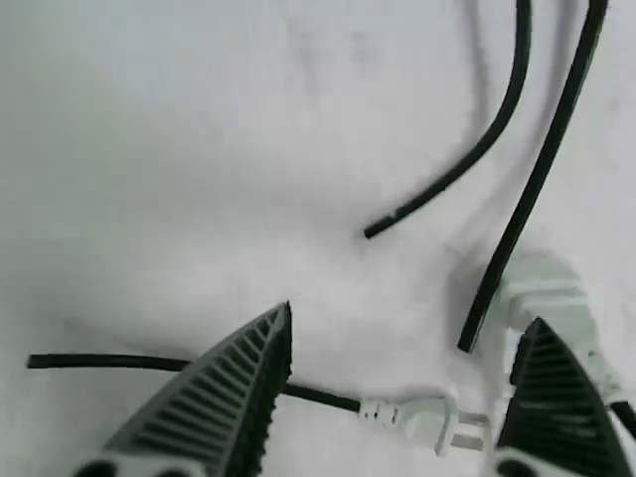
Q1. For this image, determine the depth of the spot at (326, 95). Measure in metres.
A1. 0.141m.

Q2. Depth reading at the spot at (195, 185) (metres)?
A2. 0.152m.

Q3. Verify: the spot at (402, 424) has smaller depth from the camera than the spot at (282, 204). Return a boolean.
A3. False

